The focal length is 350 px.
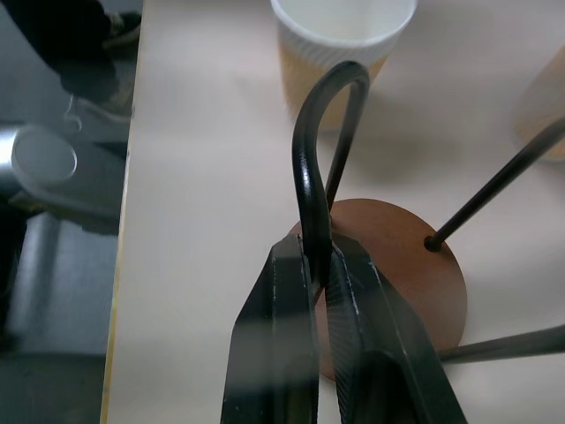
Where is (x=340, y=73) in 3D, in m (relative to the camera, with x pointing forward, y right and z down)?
(0.092, 0.017, -0.037)

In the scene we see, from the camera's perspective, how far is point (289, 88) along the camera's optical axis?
222 millimetres

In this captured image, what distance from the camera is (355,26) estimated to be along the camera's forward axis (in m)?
0.215

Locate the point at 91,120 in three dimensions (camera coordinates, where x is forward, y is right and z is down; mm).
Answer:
(1070, -576, -285)

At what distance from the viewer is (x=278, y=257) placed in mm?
78

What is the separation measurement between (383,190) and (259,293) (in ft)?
0.550

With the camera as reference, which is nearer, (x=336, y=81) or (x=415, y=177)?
(x=336, y=81)

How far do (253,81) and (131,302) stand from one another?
169mm

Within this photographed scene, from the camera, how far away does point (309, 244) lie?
81 millimetres

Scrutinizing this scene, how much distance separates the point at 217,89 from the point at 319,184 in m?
0.194

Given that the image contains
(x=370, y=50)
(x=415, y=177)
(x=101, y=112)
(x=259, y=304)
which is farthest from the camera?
(x=101, y=112)

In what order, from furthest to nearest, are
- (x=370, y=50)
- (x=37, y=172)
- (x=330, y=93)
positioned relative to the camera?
(x=37, y=172)
(x=370, y=50)
(x=330, y=93)

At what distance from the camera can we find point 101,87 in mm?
1012

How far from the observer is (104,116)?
1077 mm

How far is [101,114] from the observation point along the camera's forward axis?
1077 mm

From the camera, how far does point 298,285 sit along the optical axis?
0.232ft

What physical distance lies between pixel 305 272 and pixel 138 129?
8.03 inches

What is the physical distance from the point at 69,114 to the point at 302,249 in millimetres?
1227

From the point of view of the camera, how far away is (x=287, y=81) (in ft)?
0.713

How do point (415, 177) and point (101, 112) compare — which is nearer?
point (415, 177)

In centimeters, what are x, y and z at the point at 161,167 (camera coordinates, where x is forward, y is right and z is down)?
(22.9, -7.6, -3.0)

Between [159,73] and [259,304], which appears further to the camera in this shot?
[159,73]

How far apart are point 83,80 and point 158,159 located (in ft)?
3.179
